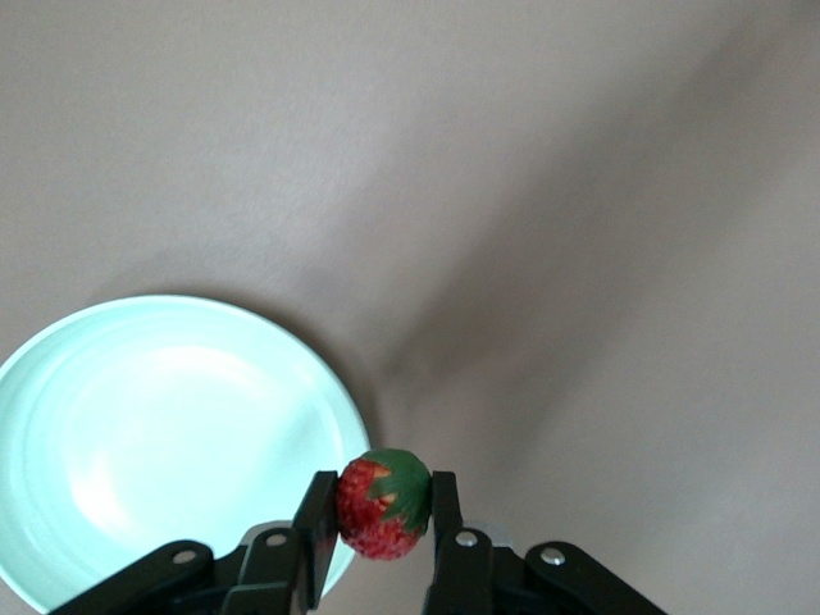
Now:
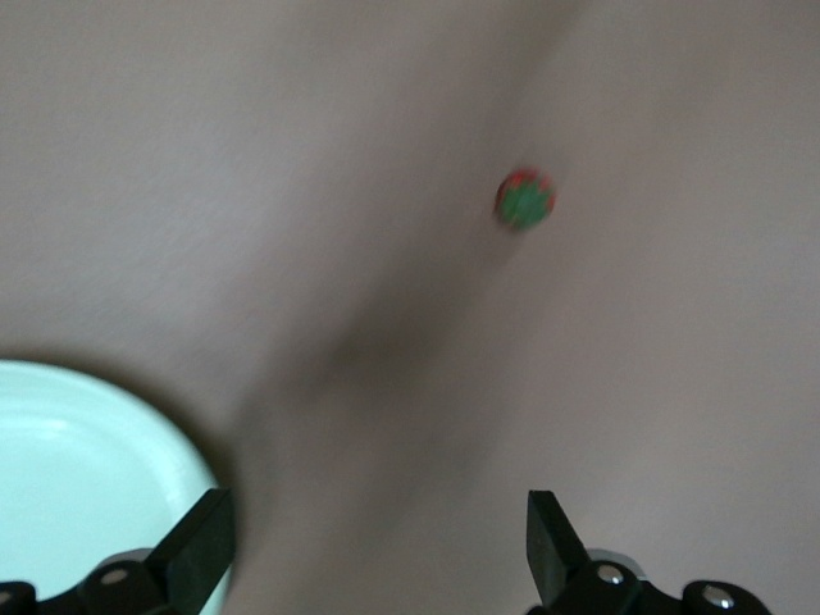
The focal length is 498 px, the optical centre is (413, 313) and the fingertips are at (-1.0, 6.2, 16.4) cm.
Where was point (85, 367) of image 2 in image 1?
[250, 306]
